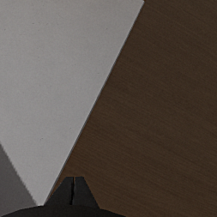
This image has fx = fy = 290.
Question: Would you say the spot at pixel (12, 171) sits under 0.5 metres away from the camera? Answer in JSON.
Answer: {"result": true}

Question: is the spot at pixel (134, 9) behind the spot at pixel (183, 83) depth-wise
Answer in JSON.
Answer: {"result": false}

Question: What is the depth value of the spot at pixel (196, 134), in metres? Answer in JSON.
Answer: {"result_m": 1.30}

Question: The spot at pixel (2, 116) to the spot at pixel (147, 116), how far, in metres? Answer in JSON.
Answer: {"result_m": 0.98}

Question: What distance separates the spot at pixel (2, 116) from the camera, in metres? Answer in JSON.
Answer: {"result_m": 0.31}

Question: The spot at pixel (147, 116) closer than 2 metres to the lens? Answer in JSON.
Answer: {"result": true}

